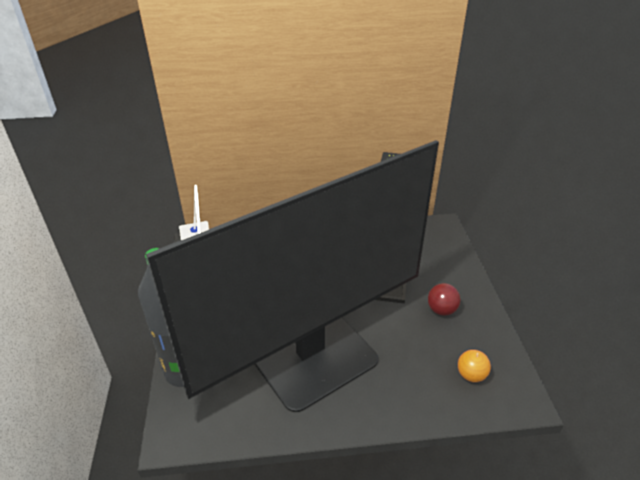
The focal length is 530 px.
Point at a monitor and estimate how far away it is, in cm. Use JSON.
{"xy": [295, 280], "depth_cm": 90.8}
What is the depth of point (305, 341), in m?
1.045
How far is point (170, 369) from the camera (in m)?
1.009
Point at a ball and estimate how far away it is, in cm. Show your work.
Location: (444, 299)
Opposite edges: (428, 299), (459, 299)
Span in pixels = 459 - 428 = 31 px
True span ≈ 6.6 cm
Distance = focal length × true span / span in pixels = 530 × 6.6 / 31 = 112.8 cm
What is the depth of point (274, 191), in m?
1.606
